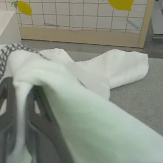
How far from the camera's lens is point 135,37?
919 mm

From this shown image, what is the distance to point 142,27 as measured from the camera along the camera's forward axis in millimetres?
885

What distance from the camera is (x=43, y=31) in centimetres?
95.2

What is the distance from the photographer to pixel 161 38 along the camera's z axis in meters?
0.948

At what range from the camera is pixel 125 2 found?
2.695ft

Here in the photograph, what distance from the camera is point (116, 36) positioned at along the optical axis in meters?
0.928

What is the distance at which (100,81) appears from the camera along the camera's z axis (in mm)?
331

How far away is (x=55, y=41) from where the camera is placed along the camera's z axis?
38.53 inches
